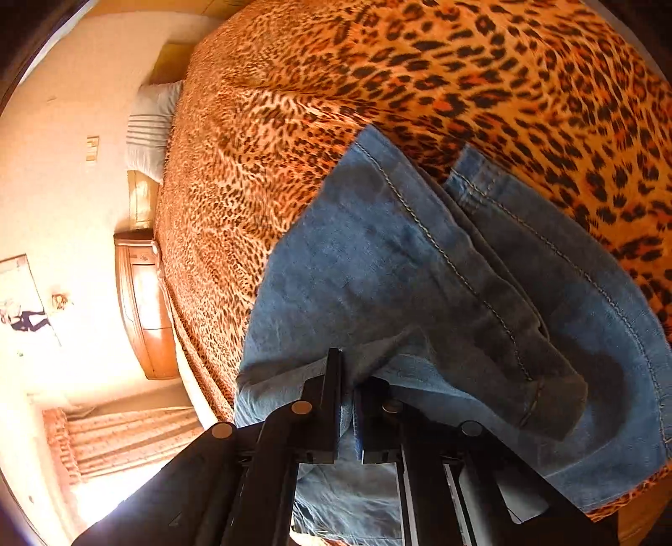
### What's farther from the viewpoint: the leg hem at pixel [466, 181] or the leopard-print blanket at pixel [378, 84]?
The leopard-print blanket.

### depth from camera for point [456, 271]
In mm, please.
~118 millimetres.

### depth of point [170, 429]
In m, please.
~2.001 metres.

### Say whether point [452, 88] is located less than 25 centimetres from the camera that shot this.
Yep.

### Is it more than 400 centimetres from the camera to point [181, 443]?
Nope.

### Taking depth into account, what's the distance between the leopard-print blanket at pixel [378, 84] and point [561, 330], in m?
~0.191 metres.

